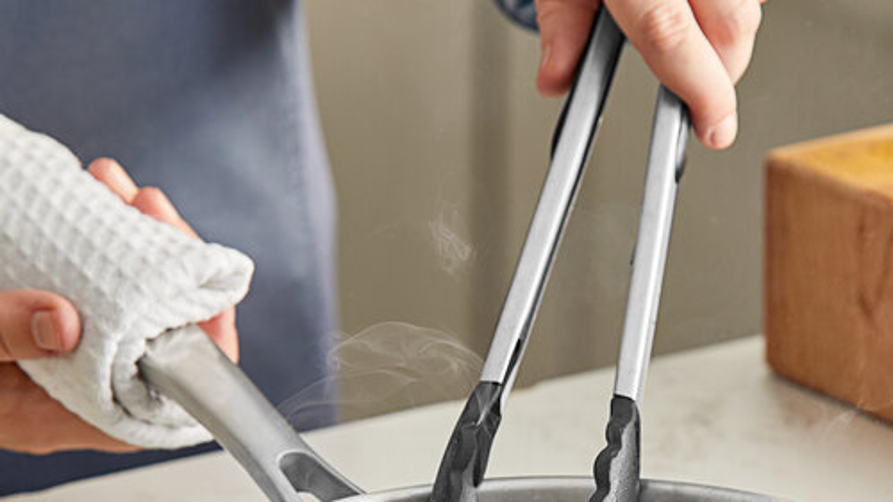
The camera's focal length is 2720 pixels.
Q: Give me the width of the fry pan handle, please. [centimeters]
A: 2.0 cm.
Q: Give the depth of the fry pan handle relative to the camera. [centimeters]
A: 84.6 cm.
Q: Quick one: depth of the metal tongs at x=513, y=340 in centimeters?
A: 80.8 cm.
